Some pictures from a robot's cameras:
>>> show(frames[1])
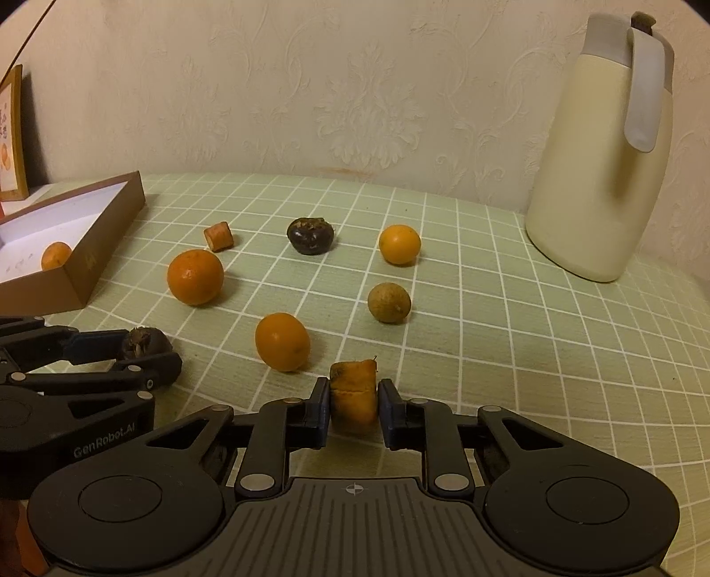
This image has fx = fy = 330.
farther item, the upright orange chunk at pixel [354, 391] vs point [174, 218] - Point [174, 218]
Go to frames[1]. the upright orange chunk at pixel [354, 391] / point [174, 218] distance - 0.316 meters
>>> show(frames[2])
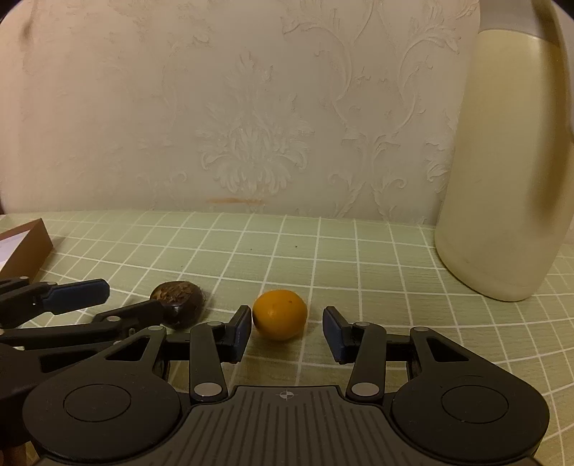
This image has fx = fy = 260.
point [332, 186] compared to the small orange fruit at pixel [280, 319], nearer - The small orange fruit at pixel [280, 319]
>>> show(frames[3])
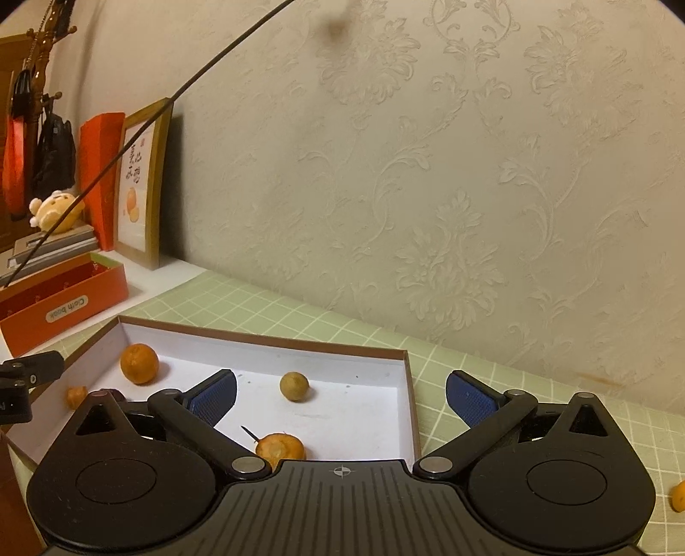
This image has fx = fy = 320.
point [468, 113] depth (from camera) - 0.289 meters
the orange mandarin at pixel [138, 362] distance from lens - 0.265 meters
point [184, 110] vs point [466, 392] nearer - Point [466, 392]
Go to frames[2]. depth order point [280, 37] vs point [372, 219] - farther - Point [372, 219]
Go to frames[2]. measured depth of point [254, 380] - 0.145 meters
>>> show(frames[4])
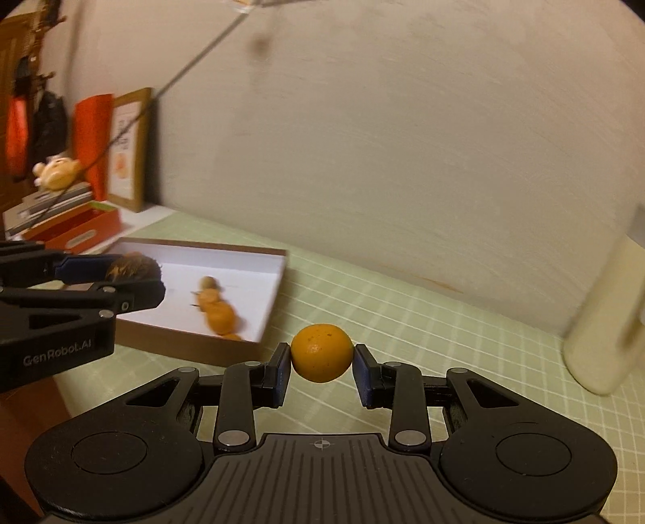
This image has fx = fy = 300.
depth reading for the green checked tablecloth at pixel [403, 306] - 0.445 meters
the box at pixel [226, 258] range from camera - 0.482 meters
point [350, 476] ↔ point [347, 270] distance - 0.480 meters
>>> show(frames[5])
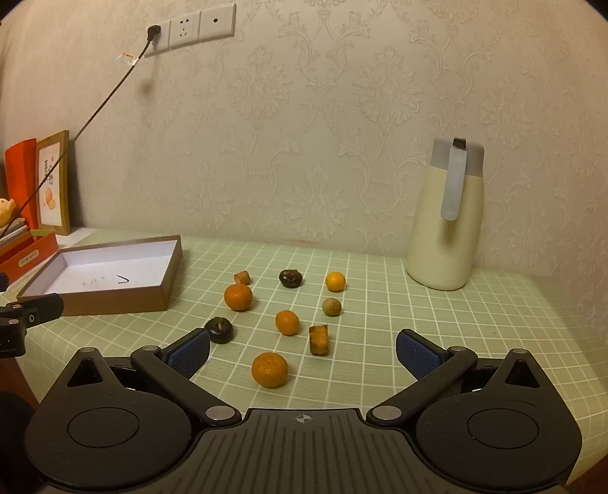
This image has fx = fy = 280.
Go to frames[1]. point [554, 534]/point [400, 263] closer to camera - Point [554, 534]
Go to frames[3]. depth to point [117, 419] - 0.063 meters
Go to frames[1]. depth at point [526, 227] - 0.329 meters
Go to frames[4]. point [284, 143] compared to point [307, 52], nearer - Point [307, 52]
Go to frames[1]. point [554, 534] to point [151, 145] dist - 0.628 meters
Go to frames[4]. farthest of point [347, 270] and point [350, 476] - Point [347, 270]
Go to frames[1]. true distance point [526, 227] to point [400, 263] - 0.175 meters
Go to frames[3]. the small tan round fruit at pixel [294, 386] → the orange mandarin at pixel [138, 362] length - 0.160 meters
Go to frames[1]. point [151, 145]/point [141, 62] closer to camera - Point [141, 62]
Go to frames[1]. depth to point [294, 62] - 0.326 meters
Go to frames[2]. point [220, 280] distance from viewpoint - 0.218 meters
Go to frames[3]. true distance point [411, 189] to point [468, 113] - 0.115 meters
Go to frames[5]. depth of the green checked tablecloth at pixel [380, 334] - 0.383 meters
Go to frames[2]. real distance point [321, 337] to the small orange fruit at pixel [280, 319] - 0.037 meters
